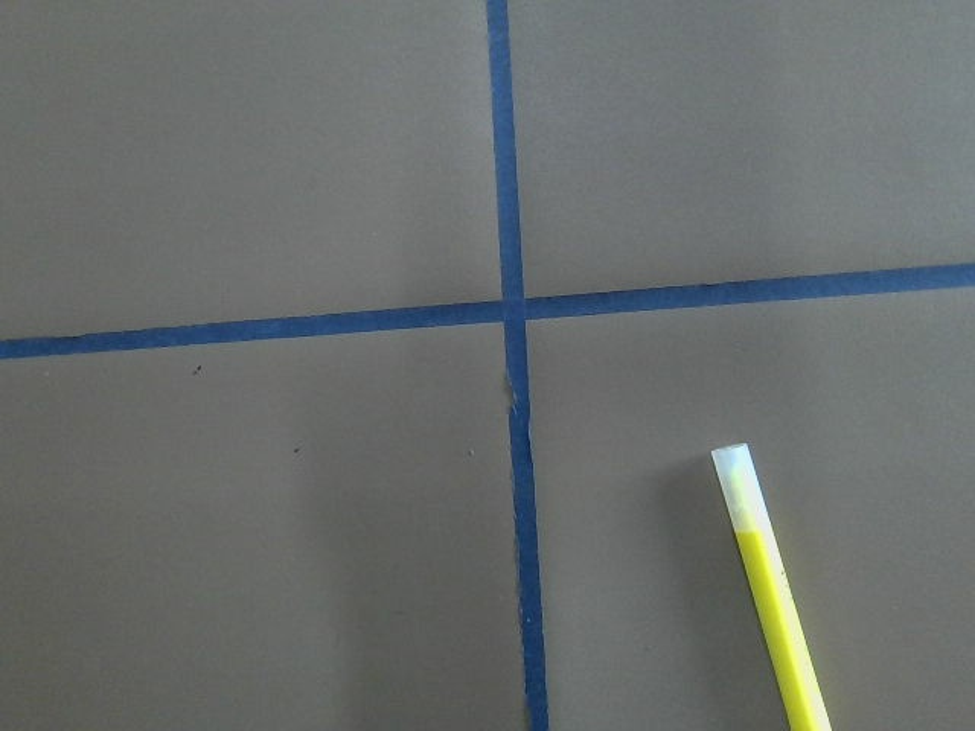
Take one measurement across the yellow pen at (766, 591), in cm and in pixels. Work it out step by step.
Real size ~ 1.5 cm
Opposite edges: (753, 595), (788, 585)
Size in pixels = sqrt((788 - 753)**2 + (595 - 585)**2) = 36 px
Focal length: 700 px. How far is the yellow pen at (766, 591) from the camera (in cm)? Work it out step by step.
Depth = focal length * real size / size in pixels = 700 * 1.5 / 36 = 29.2 cm
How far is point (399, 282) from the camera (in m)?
0.34
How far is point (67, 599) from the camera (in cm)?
35.7
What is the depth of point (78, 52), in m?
0.37
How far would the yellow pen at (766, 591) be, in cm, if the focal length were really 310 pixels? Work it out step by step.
Depth = focal length * real size / size in pixels = 310 * 1.5 / 36 = 12.9 cm
